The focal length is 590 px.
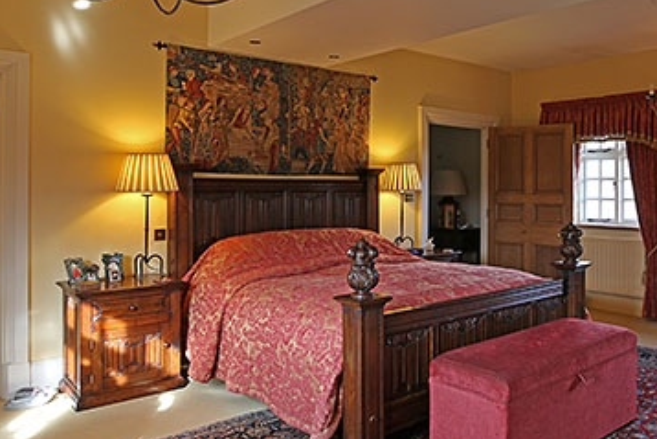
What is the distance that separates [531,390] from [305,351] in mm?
1102

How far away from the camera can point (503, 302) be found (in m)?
3.39

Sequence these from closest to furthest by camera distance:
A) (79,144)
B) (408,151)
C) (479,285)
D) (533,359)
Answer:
(533,359) → (479,285) → (79,144) → (408,151)

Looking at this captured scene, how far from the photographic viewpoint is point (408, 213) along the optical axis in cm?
571

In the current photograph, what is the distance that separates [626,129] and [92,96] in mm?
4679

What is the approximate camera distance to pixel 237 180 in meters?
4.66

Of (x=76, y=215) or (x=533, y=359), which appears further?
(x=76, y=215)

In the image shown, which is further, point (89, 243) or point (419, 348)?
point (89, 243)

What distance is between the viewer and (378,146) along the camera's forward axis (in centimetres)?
551

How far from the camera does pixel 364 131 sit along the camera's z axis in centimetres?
538

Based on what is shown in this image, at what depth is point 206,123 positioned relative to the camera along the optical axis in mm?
4611

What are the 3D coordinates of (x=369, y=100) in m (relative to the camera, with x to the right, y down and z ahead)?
(0.40, -1.11, 5.41)

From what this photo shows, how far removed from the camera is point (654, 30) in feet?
15.2

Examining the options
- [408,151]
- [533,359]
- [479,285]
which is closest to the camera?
[533,359]

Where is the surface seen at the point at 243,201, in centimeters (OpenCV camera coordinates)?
(-63, -15, 467)

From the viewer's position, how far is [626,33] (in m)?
4.76

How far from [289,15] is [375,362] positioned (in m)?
2.20

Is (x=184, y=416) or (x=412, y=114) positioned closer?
(x=184, y=416)

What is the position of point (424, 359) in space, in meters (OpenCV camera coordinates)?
(0.51, 0.72, 3.04)

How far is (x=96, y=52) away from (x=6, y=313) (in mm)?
1777

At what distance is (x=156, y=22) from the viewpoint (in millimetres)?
4412

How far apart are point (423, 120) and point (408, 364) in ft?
10.9

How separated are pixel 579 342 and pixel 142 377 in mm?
2684
